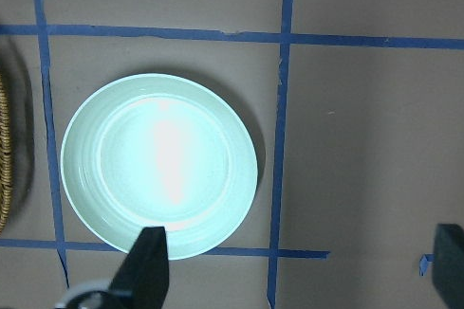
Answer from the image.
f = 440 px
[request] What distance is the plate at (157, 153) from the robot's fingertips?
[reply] About 32.6 cm straight-line.
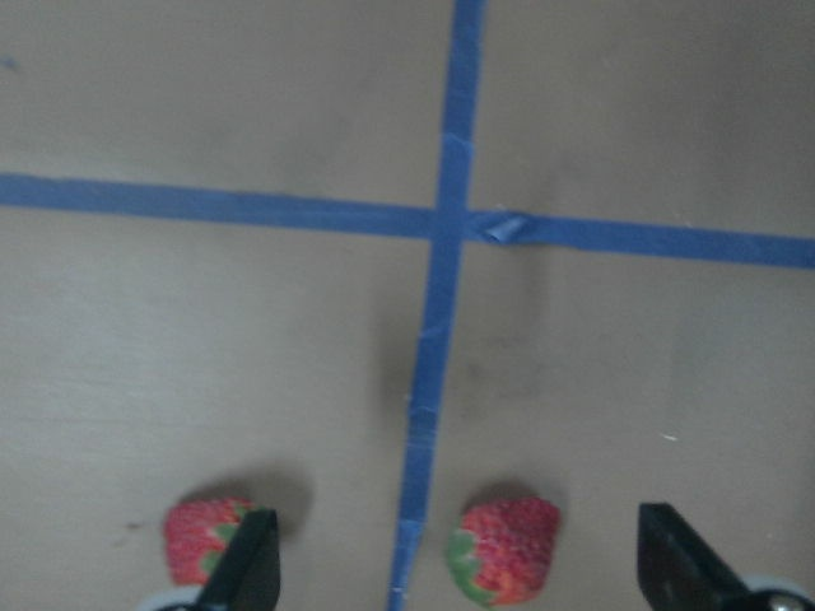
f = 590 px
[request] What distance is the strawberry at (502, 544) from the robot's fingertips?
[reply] About 2.7 cm straight-line.
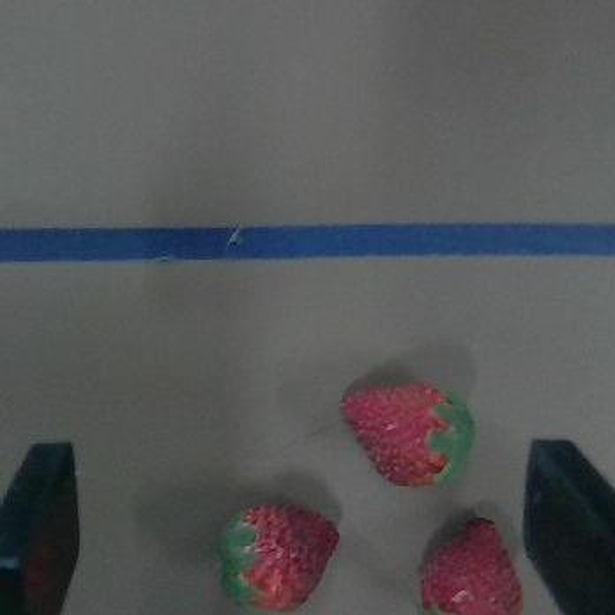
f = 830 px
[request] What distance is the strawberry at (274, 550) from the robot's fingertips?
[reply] About 9.4 cm straight-line.
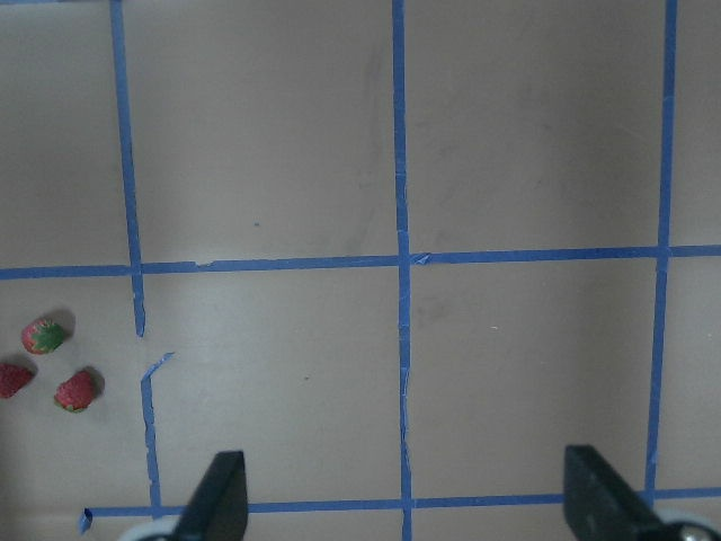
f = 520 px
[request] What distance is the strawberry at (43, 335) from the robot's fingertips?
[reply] About 41.6 cm straight-line.
